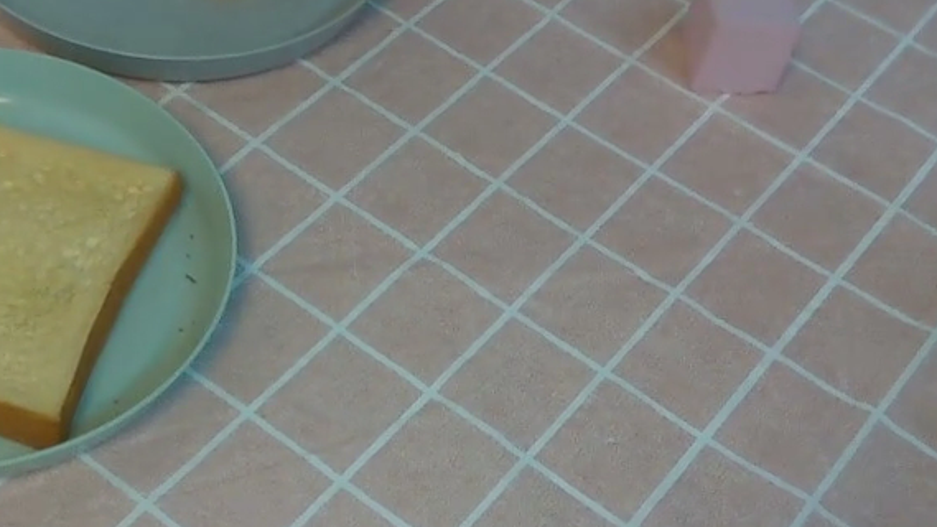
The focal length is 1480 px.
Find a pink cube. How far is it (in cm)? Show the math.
Position in the image: (741, 13)
Endpoints: (684, 32), (799, 32)
Span in pixels = 799 - 684 = 115 px
Real span: about 4.4 cm
Depth = focal length * real span / span in pixels = 1480 * 4.4 / 115 = 56.6 cm
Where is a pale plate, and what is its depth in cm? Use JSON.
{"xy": [149, 30], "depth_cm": 59.0}
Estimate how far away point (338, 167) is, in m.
0.559
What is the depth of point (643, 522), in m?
0.477
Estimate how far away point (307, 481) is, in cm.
47.5
